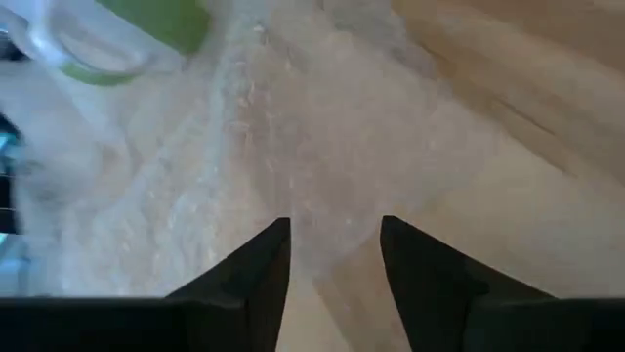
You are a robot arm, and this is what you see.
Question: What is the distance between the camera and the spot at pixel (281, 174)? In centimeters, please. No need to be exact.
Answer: I'd estimate 17 centimeters.

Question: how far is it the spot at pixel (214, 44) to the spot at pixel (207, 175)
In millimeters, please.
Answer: Looks like 101 millimeters.

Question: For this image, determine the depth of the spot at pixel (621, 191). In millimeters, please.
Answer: Estimated at 92 millimeters.

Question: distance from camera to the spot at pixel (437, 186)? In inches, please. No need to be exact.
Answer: Depth: 5 inches.

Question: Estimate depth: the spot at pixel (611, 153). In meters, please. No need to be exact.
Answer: 0.10 meters.

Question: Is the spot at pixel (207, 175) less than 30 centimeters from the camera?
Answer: yes

